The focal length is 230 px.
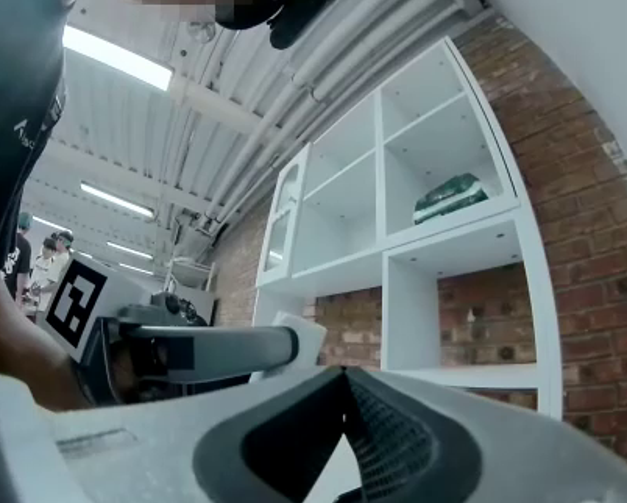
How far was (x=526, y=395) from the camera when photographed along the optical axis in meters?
0.379

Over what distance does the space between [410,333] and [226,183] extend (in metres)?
2.460

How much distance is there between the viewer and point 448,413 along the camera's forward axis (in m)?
0.063

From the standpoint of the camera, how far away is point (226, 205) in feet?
9.359

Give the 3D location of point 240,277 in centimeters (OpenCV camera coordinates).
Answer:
(-75.1, 26.5, 241.4)

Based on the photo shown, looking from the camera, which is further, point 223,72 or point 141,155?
point 141,155

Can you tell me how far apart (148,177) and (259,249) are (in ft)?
7.999

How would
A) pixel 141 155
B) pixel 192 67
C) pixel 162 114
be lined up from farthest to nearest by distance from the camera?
pixel 141 155
pixel 162 114
pixel 192 67

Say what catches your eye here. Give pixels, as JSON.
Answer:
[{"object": "brick wall", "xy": [596, 255]}]

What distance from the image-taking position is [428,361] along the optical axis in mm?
489

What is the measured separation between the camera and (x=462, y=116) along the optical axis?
0.467m

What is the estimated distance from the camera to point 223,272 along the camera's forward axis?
10.080ft

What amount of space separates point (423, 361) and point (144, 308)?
0.538 metres

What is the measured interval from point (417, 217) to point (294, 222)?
53.3 cm

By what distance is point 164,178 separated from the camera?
3146 mm

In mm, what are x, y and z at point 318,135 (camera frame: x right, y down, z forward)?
(28, -942, 1790)

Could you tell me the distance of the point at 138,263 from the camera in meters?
5.176

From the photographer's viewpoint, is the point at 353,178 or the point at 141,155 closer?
the point at 353,178
